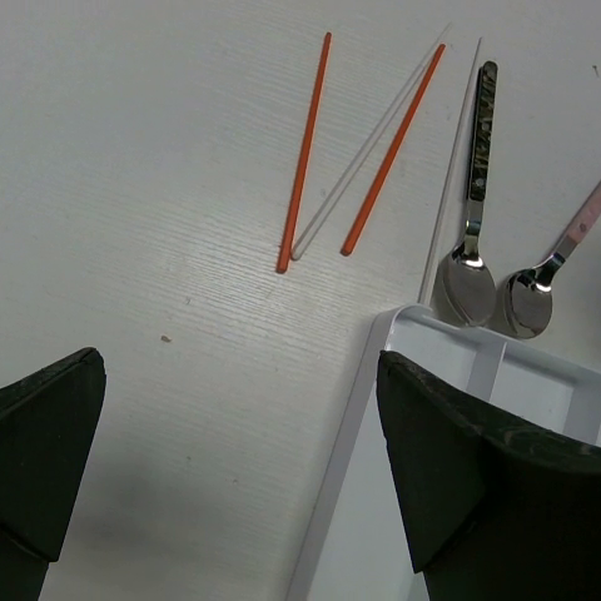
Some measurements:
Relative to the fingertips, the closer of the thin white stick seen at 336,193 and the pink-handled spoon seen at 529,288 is the thin white stick.
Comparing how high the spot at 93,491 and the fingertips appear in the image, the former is lower.
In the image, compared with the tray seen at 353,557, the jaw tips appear higher.
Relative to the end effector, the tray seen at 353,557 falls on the right.
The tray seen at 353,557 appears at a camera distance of 0.325 meters.
